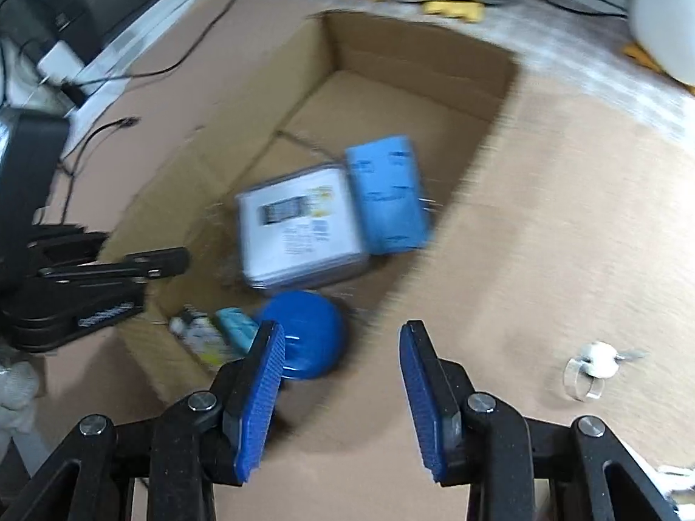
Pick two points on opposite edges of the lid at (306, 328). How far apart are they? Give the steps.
True span ≈ 5.1 cm
Edges: (287, 290), (328, 372)
Apparent span = √((328 − 287)² + (372 − 290)²) = 92 px
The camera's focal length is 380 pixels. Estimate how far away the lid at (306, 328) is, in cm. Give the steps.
Depth = focal length × true span / apparent span = 380 × 5.1 / 92 = 21.1 cm
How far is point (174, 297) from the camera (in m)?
0.249
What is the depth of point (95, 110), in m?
0.392
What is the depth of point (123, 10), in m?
0.432
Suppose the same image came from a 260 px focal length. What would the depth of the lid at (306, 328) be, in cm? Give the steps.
Depth = focal length × true span / apparent span = 260 × 5.1 / 92 = 14.4 cm
